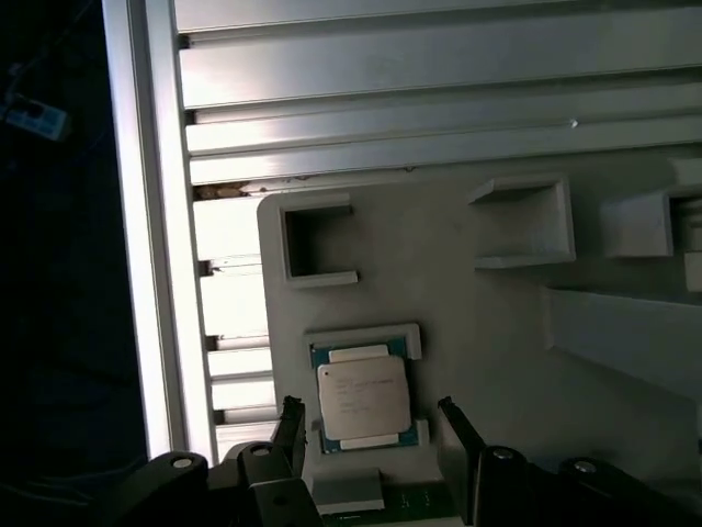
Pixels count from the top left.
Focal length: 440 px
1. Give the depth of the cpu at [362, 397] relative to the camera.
Roughly 0.209 m.
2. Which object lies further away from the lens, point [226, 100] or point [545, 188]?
Point [226, 100].
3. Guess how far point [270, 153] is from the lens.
Roughly 0.228 m.
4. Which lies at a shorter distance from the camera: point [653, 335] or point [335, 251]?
Point [653, 335].
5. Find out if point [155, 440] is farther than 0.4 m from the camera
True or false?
False.
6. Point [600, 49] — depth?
Roughly 0.225 m.
